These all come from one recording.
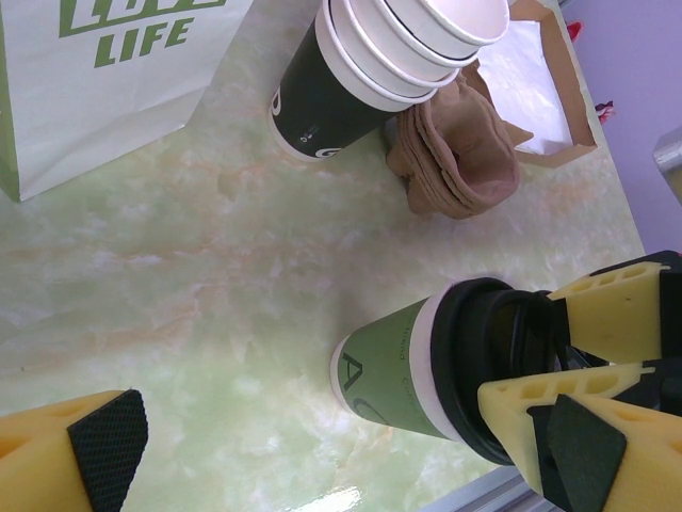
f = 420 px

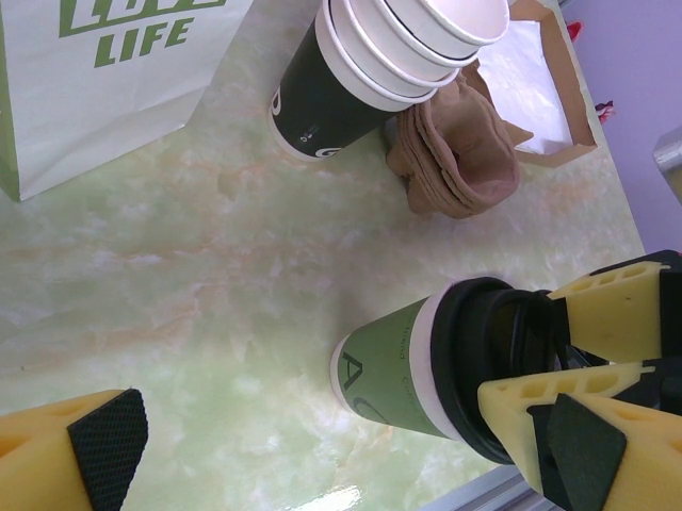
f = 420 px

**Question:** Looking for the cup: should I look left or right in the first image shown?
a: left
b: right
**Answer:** b: right

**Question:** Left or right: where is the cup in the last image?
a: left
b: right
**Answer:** b: right

